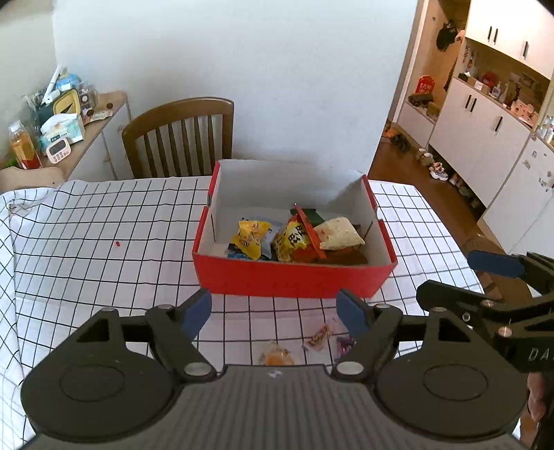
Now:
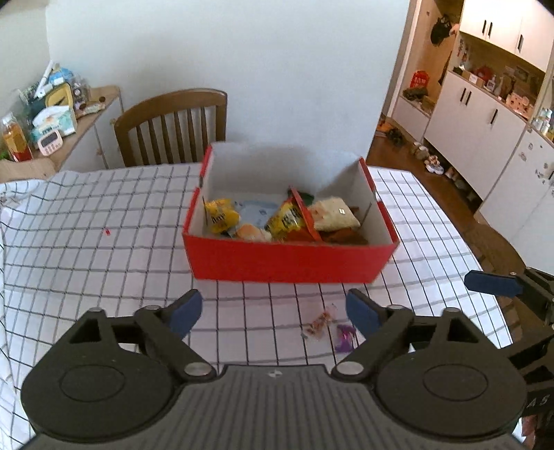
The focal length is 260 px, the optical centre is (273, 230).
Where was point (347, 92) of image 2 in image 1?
[352, 100]
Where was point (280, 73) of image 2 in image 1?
[286, 81]
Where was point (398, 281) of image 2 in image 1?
[397, 297]
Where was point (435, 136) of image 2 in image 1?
[440, 143]
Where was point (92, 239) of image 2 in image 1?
[103, 251]
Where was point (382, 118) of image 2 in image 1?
[388, 124]
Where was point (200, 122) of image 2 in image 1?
[207, 130]
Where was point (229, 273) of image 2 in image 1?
[236, 288]
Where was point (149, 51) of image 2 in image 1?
[156, 58]
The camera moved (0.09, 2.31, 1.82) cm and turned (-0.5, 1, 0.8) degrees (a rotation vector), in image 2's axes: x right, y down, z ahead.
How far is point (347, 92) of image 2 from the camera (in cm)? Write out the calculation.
Same point in image 1: (352, 100)
Lens distortion: too large to triangulate
Estimated depth ≈ 107.1 cm
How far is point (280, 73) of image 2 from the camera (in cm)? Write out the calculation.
Same point in image 1: (286, 81)
Lens distortion: too large to triangulate
Estimated depth ≈ 96.6 cm
